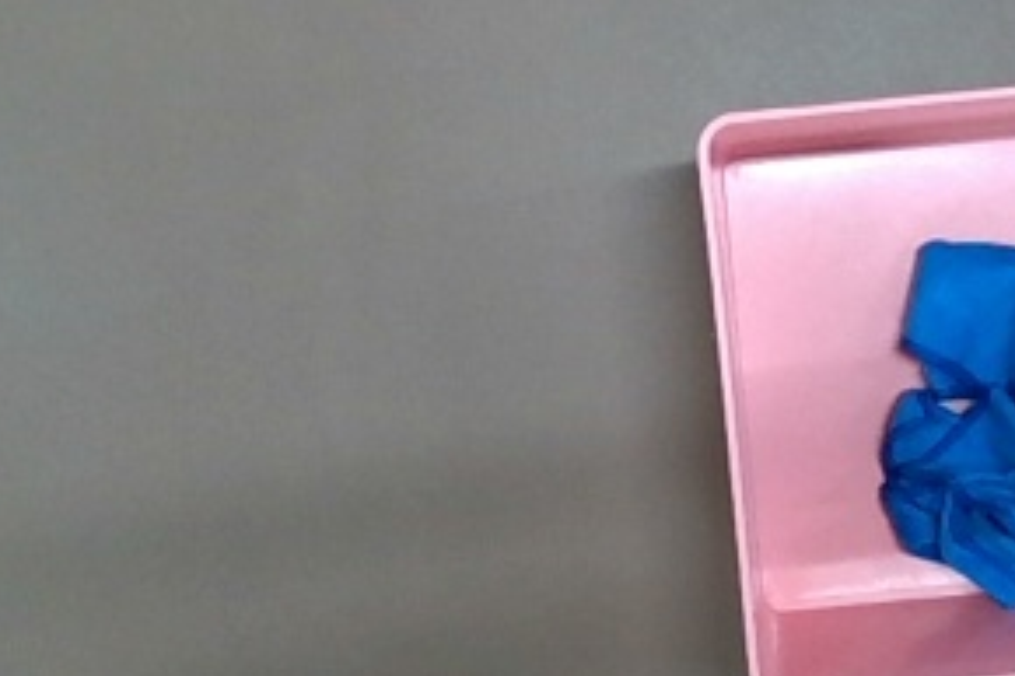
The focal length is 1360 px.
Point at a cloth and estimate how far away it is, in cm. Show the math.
Position in the image: (1002, 443)
Edges: (997, 246), (997, 600)
Size in pixels = 600 − 246 = 354 px
Real size ≈ 16.3 cm
Distance = focal length × real size ÷ size in pixels = 1360 × 16.3 ÷ 354 = 62.6 cm
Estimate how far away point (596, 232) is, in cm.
63.1
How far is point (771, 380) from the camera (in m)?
0.642
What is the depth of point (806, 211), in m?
0.630
